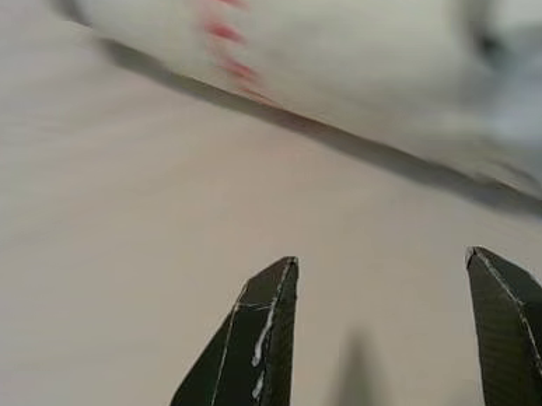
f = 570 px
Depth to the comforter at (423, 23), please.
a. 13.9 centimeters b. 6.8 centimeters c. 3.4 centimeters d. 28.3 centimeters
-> a
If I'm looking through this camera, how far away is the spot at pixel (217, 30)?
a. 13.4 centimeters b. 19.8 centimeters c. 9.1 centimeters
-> b
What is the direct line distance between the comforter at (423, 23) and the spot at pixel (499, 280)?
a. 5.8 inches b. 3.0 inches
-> b
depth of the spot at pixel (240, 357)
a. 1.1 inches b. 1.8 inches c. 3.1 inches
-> c
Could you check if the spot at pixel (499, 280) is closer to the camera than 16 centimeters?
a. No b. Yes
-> b
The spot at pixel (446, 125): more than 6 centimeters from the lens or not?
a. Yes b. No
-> a
